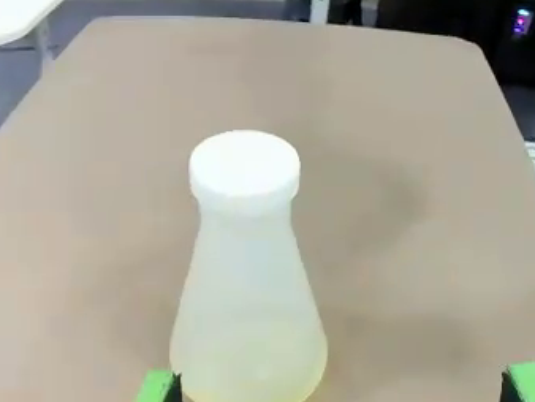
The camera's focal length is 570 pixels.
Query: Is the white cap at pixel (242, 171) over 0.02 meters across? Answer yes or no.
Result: yes
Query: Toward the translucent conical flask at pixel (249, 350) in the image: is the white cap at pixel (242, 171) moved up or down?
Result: down
